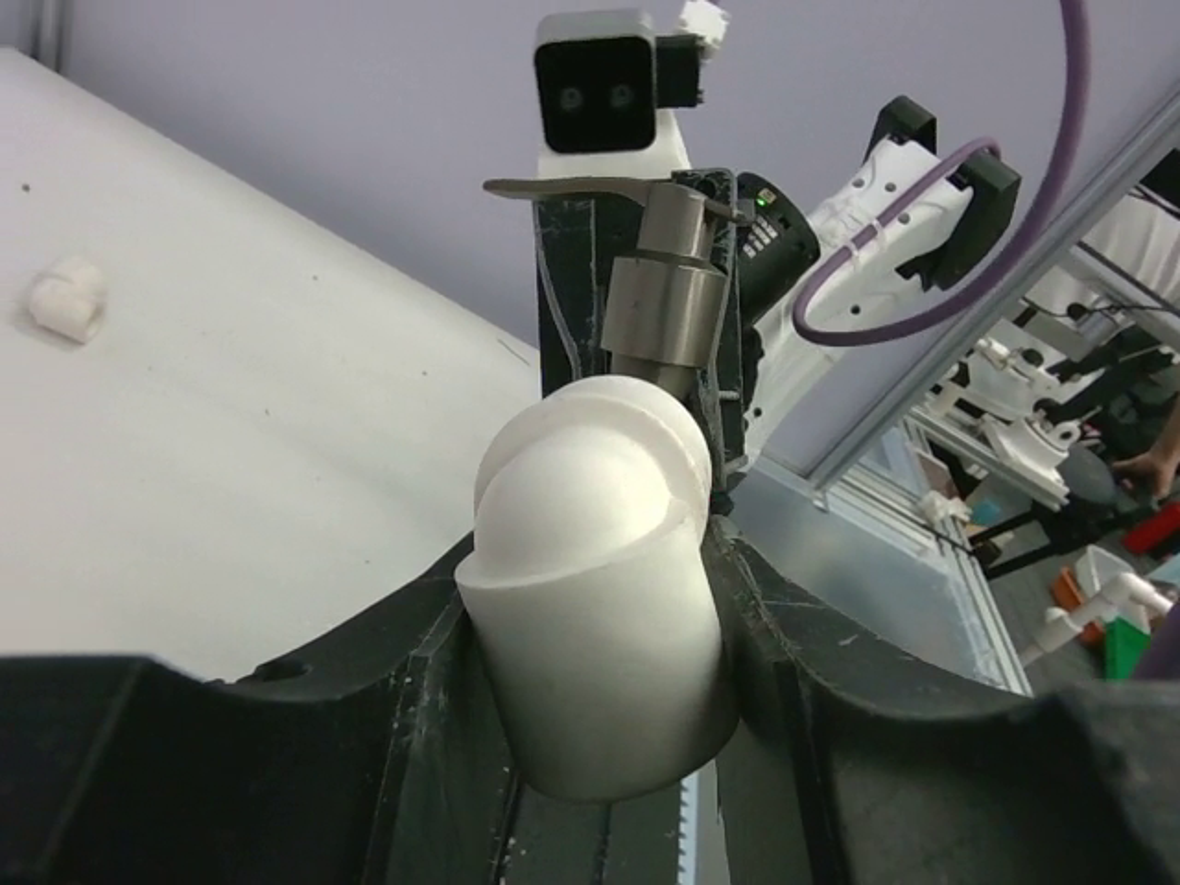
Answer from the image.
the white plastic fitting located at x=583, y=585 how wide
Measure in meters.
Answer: I'd put it at 0.033m.
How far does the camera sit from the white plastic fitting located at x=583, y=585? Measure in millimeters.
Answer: 93mm.
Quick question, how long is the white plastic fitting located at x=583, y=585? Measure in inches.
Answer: Roughly 2.5in at its longest.
